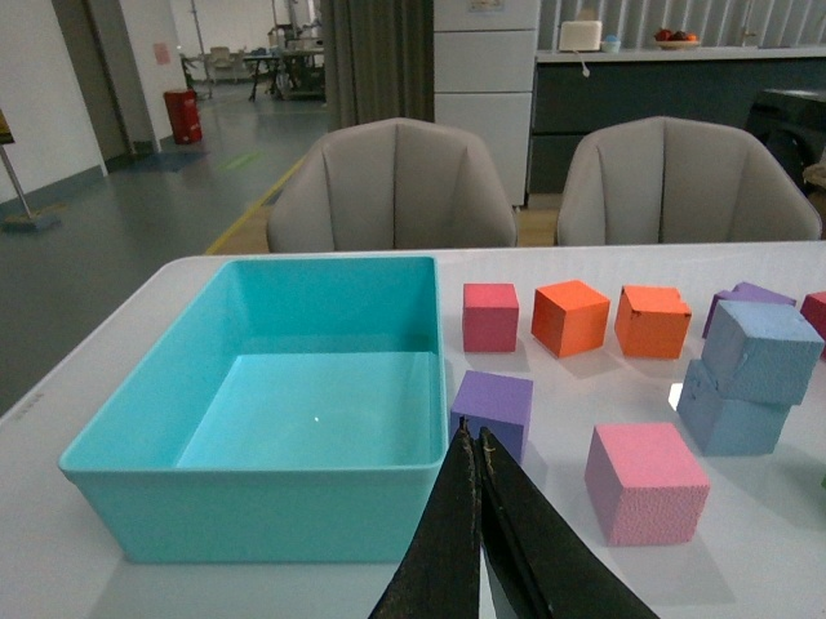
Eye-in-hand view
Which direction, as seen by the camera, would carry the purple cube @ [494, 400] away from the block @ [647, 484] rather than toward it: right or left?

Left

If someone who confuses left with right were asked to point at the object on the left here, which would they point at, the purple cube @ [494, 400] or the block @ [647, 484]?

The block

